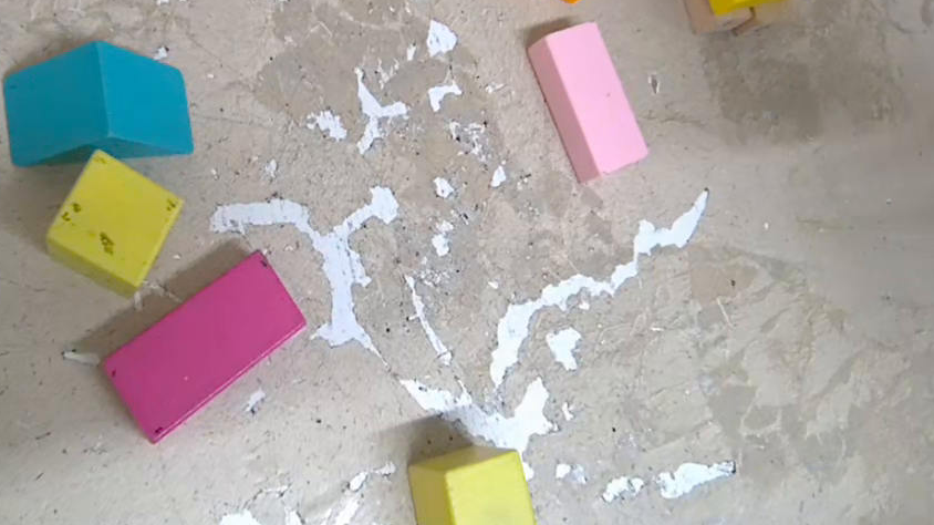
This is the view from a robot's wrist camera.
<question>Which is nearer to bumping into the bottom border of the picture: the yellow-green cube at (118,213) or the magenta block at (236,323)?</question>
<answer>The magenta block.</answer>
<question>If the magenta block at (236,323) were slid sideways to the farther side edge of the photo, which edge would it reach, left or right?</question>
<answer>Right.</answer>
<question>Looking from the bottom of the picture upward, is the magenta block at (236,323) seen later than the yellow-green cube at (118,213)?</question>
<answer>No.</answer>
